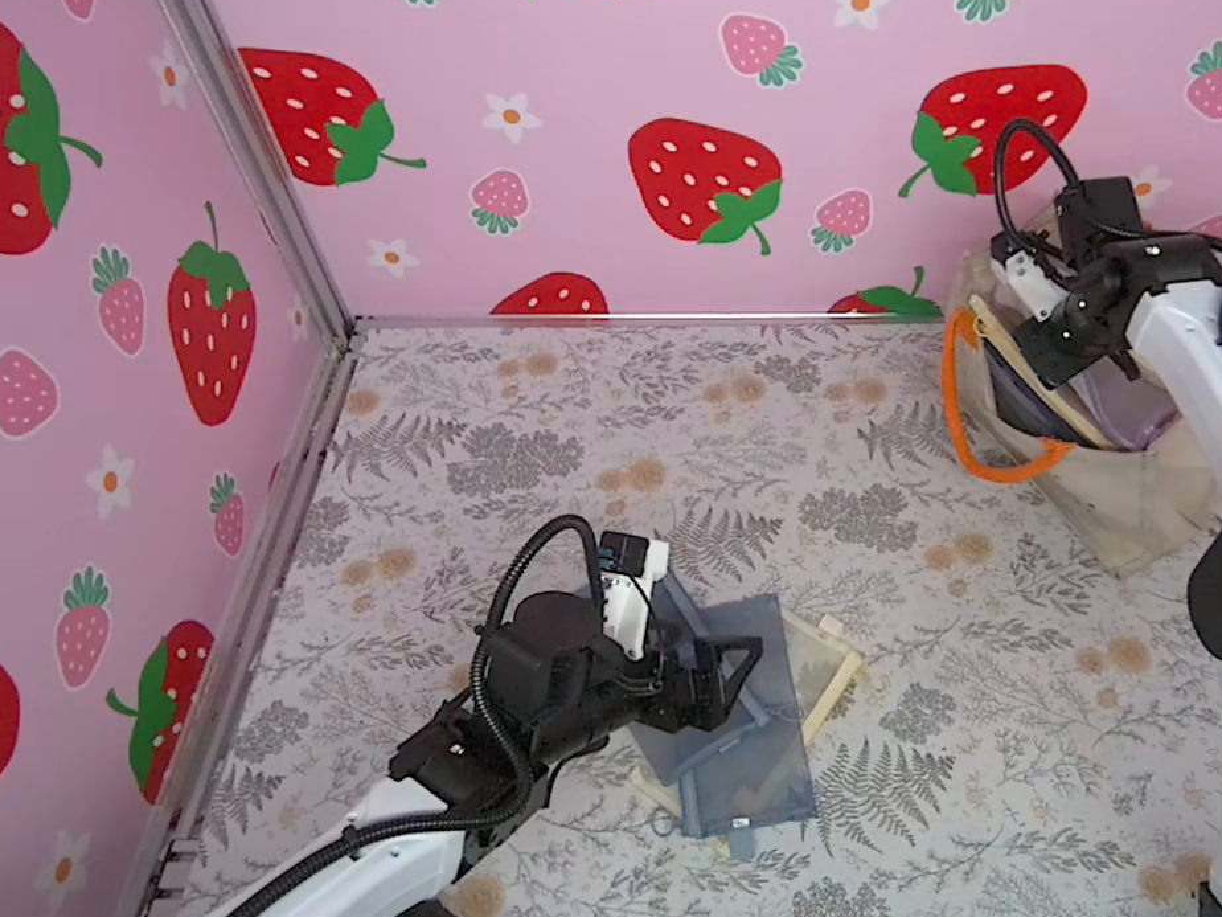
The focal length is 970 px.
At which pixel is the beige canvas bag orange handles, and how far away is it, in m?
(1159, 499), 0.913 m
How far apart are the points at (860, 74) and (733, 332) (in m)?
0.36
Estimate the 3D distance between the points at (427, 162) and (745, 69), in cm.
37.8
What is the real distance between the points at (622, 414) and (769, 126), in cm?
37.2
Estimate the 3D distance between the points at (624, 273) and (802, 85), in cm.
33.9
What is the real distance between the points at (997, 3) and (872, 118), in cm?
17.6
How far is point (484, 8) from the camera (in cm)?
95.6
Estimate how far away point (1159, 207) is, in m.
1.15
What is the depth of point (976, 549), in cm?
102.5
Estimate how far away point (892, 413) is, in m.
1.15
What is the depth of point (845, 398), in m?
1.16
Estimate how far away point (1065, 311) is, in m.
0.84
